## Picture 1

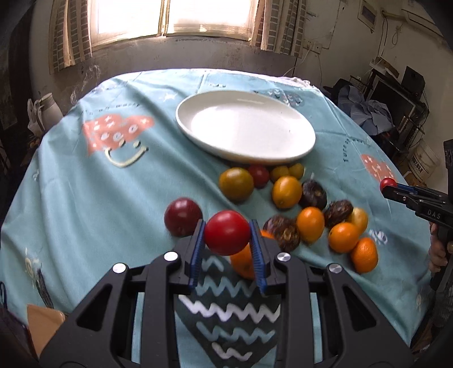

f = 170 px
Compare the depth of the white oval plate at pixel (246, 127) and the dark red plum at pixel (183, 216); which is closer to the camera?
the dark red plum

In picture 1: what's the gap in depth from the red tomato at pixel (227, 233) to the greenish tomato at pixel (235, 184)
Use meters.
0.094 metres

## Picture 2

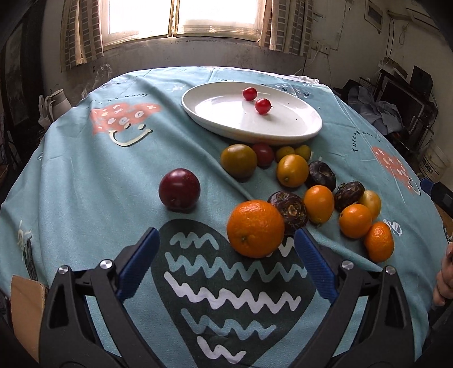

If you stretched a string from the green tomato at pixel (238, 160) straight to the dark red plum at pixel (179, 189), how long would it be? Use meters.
0.071 metres

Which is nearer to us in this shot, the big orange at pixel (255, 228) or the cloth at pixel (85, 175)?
the big orange

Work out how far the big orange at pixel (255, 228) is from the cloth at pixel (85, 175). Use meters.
0.210 metres

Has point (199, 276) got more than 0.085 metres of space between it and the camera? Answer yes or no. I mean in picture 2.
yes

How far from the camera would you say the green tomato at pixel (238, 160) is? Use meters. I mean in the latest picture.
0.182 metres

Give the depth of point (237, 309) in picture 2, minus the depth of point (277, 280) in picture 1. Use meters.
0.041 metres

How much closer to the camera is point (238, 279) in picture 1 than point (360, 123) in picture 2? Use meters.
0.217 metres

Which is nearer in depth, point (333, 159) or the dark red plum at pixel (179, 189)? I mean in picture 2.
the dark red plum at pixel (179, 189)

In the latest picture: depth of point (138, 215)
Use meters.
0.150 metres

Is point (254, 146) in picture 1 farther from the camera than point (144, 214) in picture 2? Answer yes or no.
yes

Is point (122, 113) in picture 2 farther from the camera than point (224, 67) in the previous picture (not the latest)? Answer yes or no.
no

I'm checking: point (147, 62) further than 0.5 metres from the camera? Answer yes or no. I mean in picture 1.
yes

